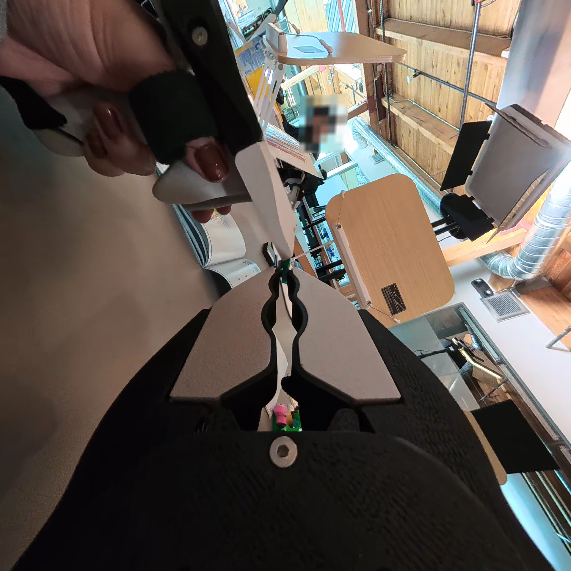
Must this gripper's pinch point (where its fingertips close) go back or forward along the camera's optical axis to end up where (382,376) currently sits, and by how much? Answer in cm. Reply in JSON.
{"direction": "back", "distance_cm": 7.5}

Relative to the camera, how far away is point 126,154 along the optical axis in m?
0.12

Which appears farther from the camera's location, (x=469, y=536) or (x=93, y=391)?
(x=93, y=391)

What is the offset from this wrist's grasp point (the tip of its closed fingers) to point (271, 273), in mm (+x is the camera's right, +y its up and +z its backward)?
(-7, -2, 25)

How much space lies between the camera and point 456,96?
11.973 feet

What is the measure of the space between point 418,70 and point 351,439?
6.19 metres

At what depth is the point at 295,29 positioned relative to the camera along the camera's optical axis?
3979 millimetres

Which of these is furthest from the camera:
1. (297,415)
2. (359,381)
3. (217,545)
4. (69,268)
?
(297,415)

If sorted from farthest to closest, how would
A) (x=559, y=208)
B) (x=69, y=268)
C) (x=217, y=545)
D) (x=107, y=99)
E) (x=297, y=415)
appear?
(x=559, y=208) → (x=297, y=415) → (x=69, y=268) → (x=107, y=99) → (x=217, y=545)

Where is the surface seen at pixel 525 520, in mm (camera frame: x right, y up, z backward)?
(2465, -2410, -2459)

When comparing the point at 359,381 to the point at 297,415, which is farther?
the point at 297,415

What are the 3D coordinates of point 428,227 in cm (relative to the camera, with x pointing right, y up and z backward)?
(34.6, 14.0, -58.1)

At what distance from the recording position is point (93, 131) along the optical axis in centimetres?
11.8

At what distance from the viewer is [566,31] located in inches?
59.70

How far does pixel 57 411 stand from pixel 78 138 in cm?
13.1

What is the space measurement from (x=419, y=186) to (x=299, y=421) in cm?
520.4

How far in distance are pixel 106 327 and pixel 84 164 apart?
11.5 centimetres

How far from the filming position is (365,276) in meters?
0.57

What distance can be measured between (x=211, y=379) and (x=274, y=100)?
0.62m

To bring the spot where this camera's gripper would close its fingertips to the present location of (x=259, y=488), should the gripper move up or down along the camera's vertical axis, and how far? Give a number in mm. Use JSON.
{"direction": "down", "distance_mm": 46}

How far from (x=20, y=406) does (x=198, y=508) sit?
10.1 centimetres

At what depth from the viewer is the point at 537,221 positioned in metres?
2.17

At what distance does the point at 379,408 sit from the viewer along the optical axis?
62 mm

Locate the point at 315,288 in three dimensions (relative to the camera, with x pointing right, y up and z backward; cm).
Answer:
(1.3, -0.1, -10.8)

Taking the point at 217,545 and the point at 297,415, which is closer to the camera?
the point at 217,545

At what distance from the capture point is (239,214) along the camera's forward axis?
0.44 metres

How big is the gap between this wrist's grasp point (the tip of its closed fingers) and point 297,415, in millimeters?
216
